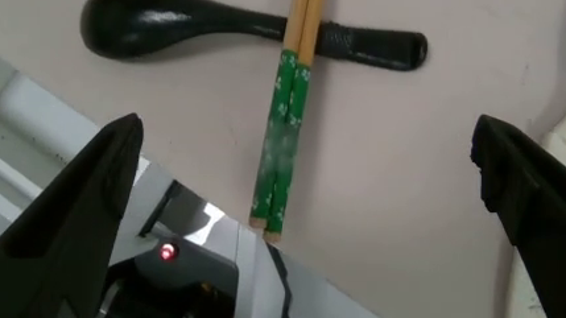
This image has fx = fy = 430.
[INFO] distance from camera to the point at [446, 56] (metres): 0.201
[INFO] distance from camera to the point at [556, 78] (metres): 0.199
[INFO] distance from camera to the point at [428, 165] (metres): 0.197
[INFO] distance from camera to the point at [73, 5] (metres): 0.209
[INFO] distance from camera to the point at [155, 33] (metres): 0.184
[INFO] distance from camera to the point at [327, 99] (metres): 0.201
